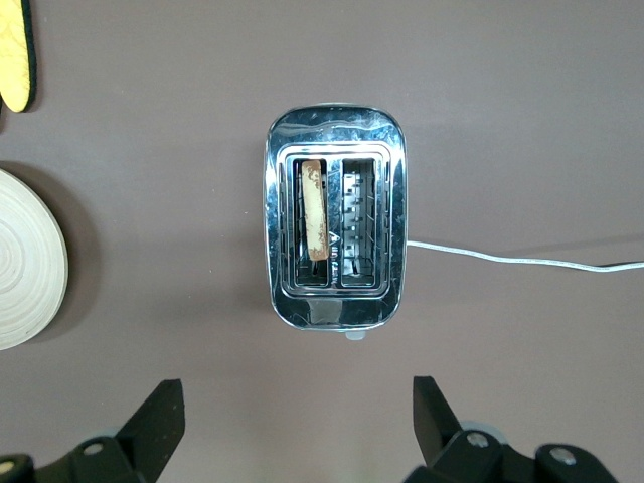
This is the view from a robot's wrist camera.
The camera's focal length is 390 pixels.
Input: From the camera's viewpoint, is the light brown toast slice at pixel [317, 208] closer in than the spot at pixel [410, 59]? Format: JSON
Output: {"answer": true}
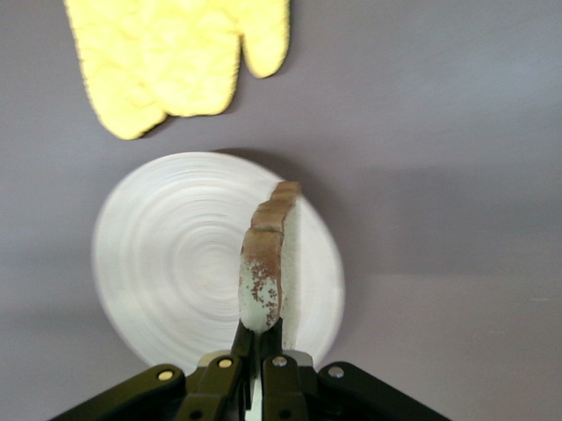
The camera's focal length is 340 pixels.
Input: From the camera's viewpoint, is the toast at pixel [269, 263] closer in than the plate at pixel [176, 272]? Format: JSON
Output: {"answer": true}
